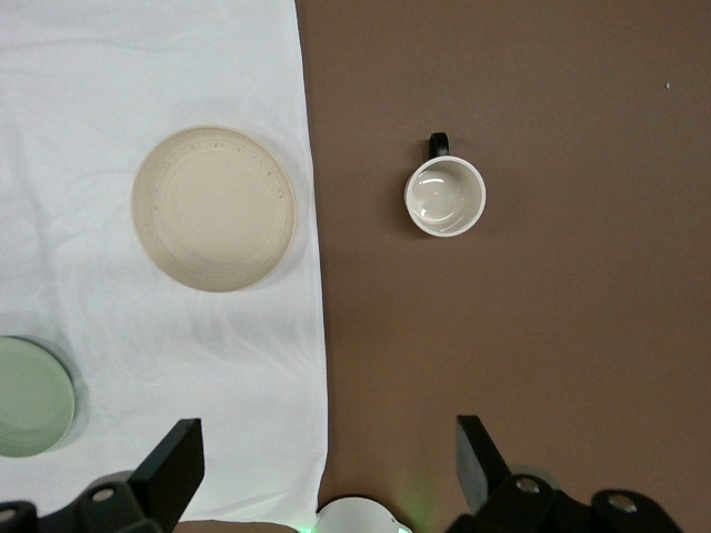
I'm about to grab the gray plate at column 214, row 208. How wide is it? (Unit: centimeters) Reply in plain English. Width-wise, the gray plate at column 214, row 208 comes in at 22.4 centimeters.
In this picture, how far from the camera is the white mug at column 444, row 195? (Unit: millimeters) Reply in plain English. The white mug at column 444, row 195 is at a depth of 592 millimeters.
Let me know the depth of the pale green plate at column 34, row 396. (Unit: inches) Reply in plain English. In this image, the depth of the pale green plate at column 34, row 396 is roughly 26.1 inches.
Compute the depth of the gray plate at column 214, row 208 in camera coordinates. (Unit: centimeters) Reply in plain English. From the viewpoint of this photo, the gray plate at column 214, row 208 is 59.3 centimeters away.
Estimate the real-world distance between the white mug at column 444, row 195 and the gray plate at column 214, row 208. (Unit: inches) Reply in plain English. The vector from the white mug at column 444, row 195 to the gray plate at column 214, row 208 has a length of 12.5 inches.
